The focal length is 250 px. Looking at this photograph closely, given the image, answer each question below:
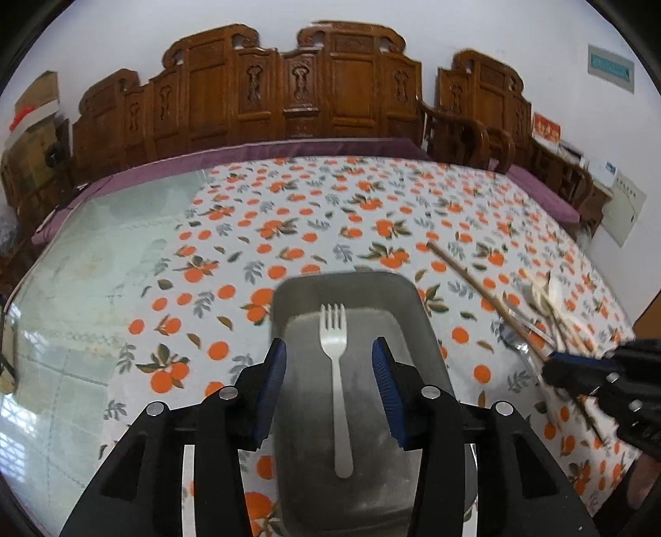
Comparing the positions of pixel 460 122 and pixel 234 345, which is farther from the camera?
pixel 460 122

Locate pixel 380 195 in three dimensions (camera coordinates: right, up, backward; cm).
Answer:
(9.1, 15.4, -43.4)

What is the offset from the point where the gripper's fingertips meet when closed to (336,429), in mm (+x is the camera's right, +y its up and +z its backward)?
(6, -81, -43)

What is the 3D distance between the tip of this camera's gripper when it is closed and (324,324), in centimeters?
9.9

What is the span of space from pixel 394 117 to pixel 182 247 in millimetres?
1160

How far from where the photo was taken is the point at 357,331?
0.238 meters

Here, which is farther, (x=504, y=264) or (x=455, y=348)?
(x=504, y=264)

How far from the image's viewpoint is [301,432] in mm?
172

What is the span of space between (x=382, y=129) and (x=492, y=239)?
37.95 inches

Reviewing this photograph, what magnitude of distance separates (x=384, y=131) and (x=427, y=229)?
959mm

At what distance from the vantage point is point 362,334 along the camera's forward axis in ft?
0.775

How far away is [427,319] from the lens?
18.8 centimetres

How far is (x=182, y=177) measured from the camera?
0.507 m

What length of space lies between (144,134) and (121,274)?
1204 millimetres

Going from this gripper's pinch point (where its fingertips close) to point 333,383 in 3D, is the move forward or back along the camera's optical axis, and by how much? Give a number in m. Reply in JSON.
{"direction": "forward", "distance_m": 0.069}

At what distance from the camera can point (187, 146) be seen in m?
1.001

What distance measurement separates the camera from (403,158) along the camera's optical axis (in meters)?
0.937

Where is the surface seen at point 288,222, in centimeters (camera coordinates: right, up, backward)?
(-6.1, 8.6, -36.6)

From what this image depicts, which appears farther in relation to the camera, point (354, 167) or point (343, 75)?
point (343, 75)

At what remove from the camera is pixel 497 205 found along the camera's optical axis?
458 mm

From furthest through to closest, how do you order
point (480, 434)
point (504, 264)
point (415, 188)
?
point (415, 188)
point (504, 264)
point (480, 434)

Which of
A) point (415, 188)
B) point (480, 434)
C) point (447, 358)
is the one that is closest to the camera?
point (480, 434)

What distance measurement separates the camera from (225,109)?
940 millimetres

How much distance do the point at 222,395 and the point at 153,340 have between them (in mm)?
213

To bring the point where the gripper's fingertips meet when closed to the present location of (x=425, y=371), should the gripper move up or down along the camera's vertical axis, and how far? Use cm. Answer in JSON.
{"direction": "down", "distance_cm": 4.1}

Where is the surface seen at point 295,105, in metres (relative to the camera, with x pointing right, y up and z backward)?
(-0.163, 0.821, -0.973)

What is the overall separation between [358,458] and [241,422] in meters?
0.138
